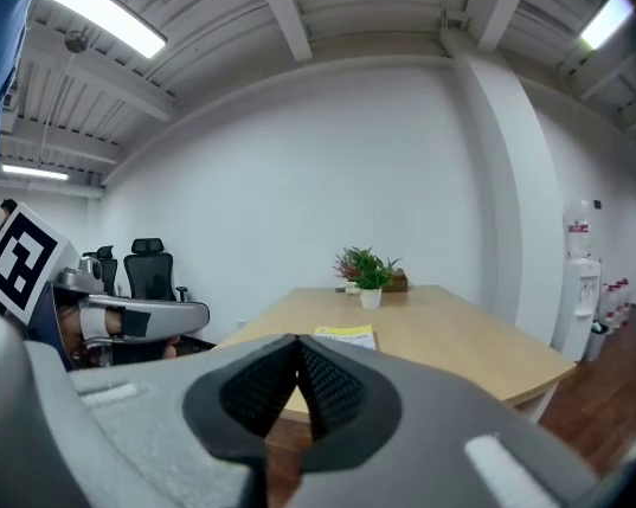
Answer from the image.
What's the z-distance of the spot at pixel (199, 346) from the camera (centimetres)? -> 162.6 centimetres
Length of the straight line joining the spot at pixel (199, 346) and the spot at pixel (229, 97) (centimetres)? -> 277.4 centimetres
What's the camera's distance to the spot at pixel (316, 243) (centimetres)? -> 134.0 centimetres
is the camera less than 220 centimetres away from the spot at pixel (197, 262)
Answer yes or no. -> yes
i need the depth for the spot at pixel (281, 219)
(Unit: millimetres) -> 1387 millimetres
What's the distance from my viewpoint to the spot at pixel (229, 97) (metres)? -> 1.381 metres
